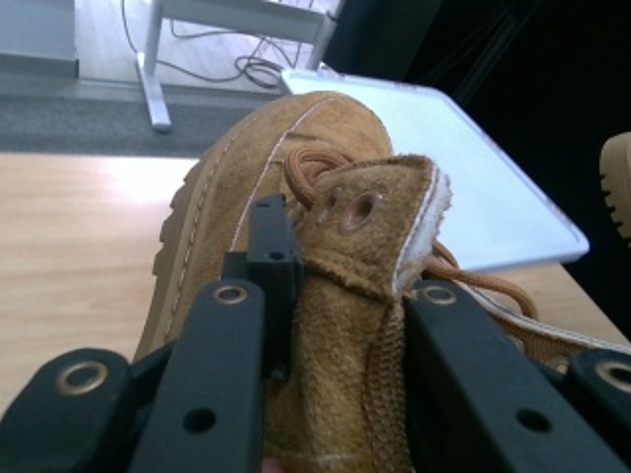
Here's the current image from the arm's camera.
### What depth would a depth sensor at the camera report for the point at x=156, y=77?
1.67 meters

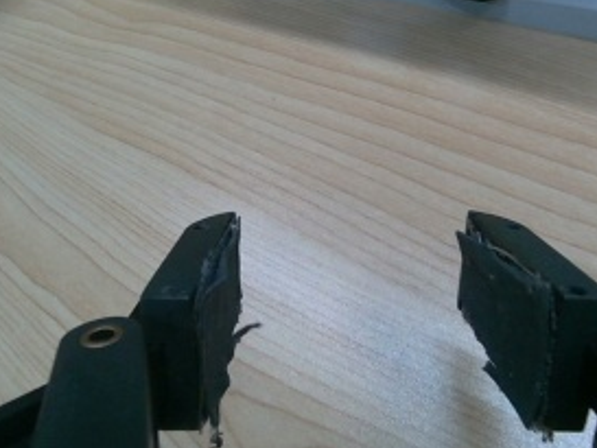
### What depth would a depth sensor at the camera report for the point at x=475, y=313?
0.10 meters

